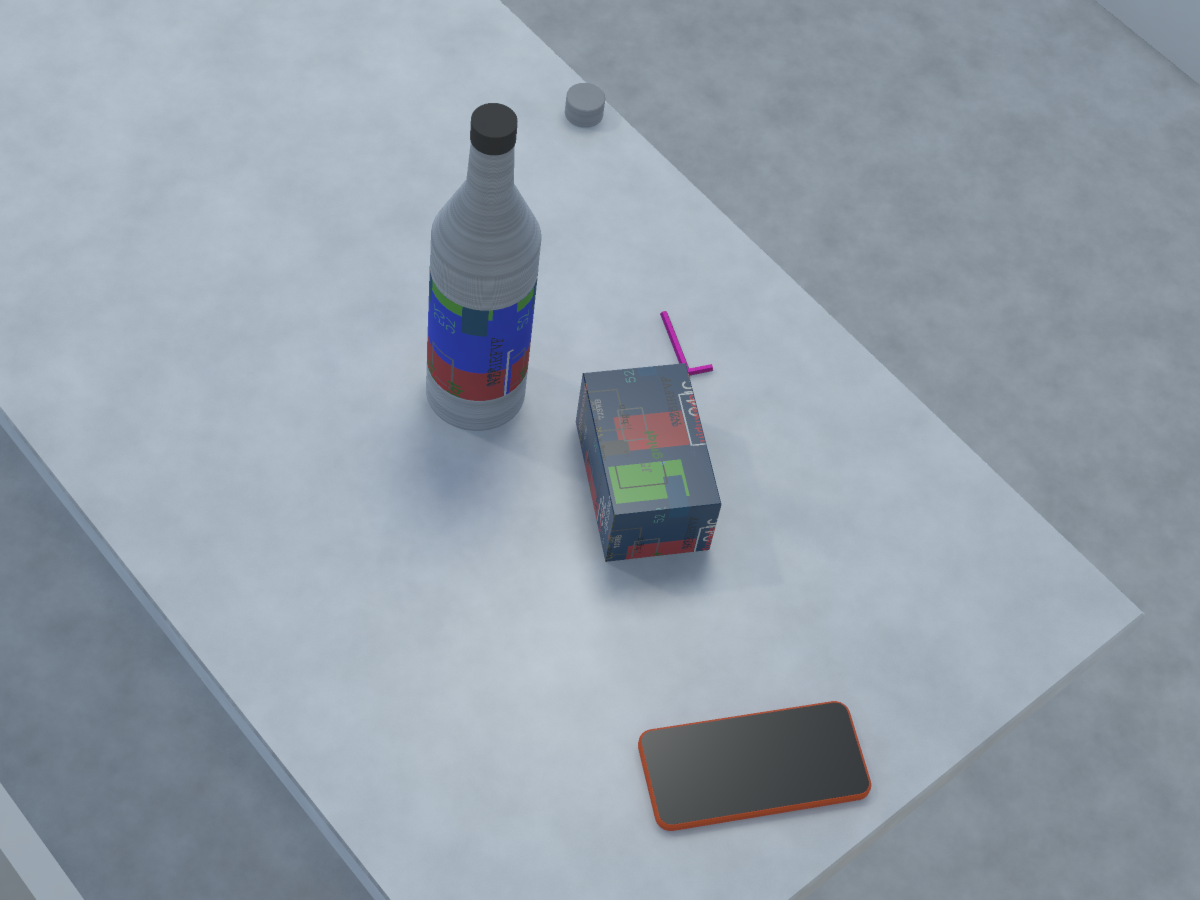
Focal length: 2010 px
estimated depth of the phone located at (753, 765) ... 4.5 feet
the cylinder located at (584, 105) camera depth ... 5.5 feet
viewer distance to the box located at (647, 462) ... 4.7 feet
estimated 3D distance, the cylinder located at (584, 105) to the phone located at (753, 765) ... 2.0 feet
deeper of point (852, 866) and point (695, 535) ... Point (852, 866)
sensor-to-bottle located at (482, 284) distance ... 4.5 feet
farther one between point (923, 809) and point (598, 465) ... Point (923, 809)
